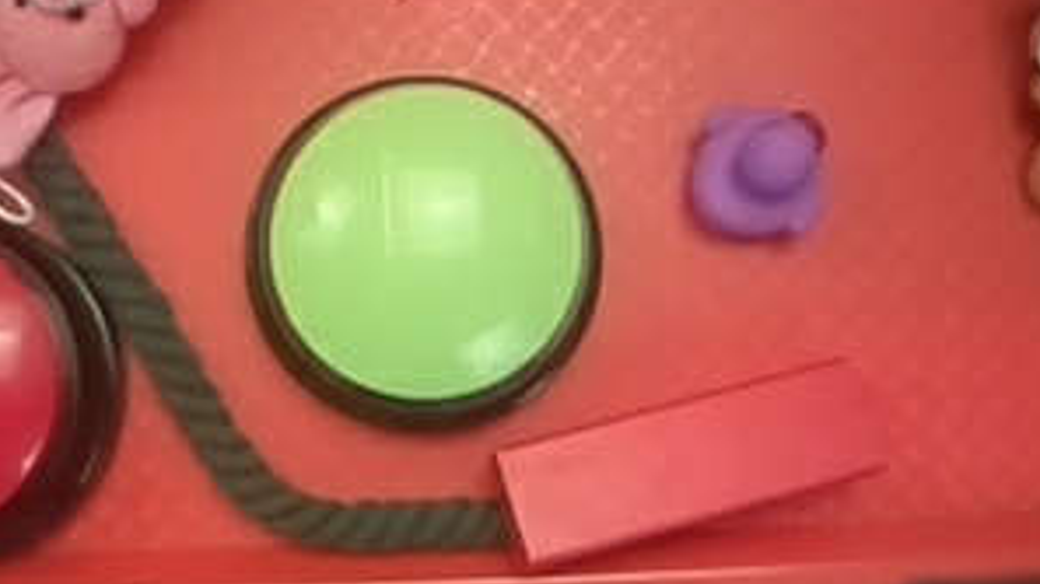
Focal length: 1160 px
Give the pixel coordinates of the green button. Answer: (425, 253)
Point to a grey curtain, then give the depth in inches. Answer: Not visible
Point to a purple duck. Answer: (758, 173)
